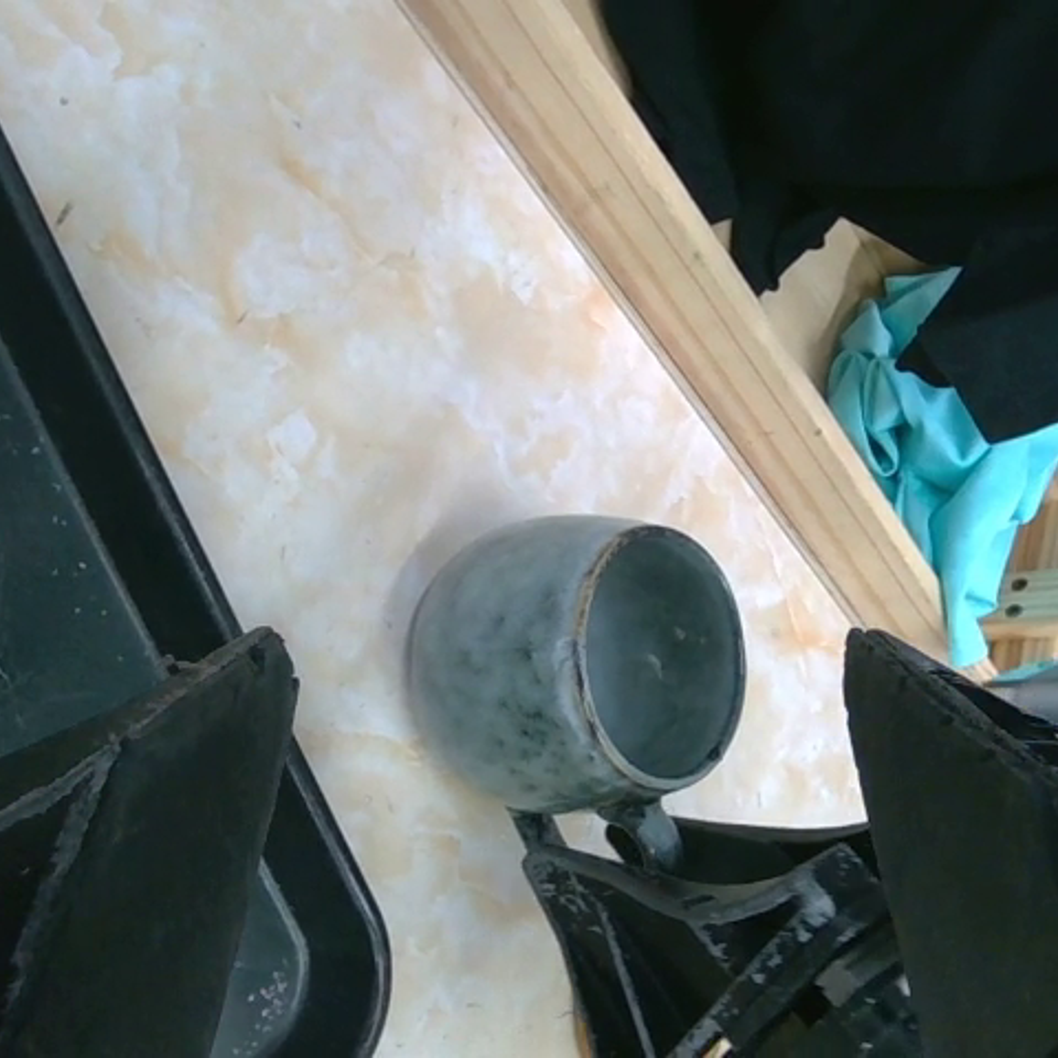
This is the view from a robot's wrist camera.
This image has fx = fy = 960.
- the mug at <574, 633> width estimate: 11 cm
